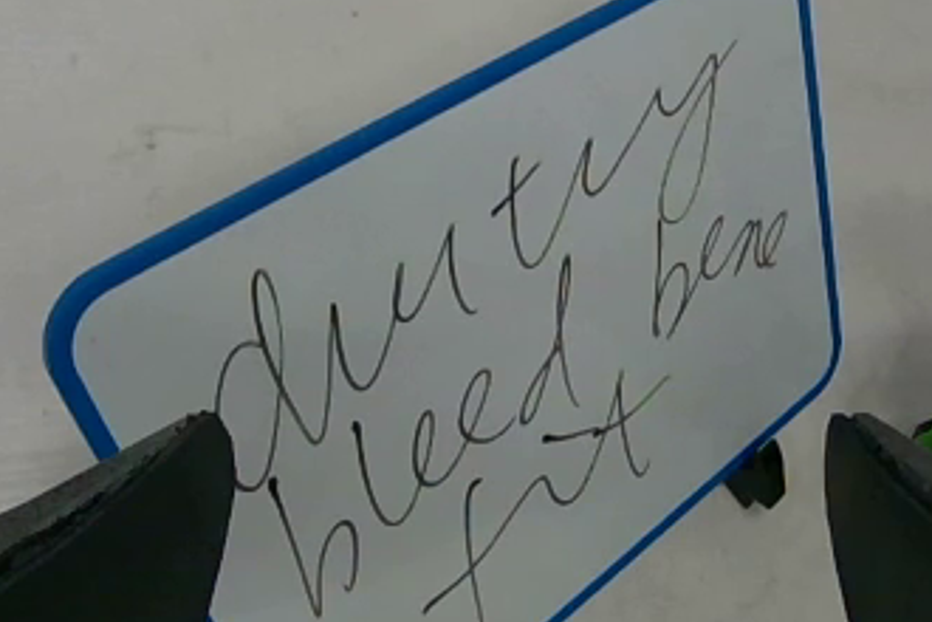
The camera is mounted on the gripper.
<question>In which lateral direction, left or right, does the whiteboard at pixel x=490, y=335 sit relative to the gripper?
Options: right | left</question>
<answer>left</answer>
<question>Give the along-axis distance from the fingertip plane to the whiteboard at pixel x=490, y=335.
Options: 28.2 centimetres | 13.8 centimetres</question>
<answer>13.8 centimetres</answer>
